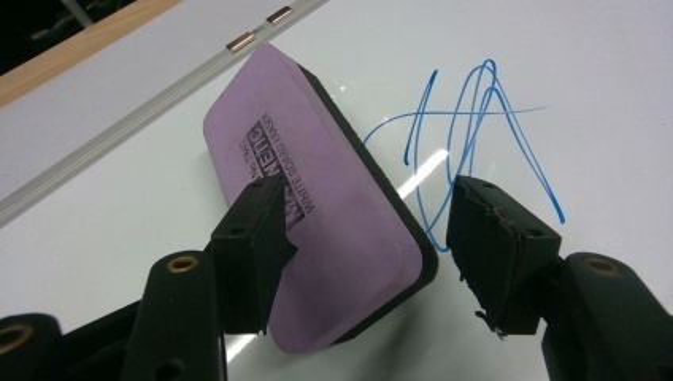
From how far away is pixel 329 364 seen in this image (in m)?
0.12

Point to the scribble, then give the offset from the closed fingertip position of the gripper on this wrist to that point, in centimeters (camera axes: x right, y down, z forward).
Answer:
[472,135], offset (5.4, -3.3, 4.7)

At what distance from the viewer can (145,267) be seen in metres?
0.15

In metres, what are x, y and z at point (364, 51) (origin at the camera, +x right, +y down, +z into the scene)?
(0.016, -0.082, 0.203)

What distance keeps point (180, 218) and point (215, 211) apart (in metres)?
0.02

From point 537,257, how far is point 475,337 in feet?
0.20

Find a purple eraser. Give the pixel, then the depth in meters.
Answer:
(318, 215), 0.097 meters

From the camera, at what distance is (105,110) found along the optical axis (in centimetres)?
22.5

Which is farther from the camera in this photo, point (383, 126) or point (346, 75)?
point (346, 75)

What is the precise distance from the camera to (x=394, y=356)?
0.386ft

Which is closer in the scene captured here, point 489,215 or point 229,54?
point 489,215

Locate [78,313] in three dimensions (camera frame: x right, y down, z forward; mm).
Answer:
(-108, 52, 144)

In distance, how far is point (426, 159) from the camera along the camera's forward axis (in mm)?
157

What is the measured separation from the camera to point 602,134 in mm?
151

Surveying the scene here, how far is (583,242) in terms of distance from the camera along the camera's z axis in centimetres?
12.8

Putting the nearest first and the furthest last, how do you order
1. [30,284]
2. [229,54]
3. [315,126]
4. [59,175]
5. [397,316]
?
[315,126] → [397,316] → [30,284] → [59,175] → [229,54]

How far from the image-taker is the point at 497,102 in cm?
16.8

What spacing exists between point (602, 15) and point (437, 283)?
0.18 meters

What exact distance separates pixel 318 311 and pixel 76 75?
0.906ft
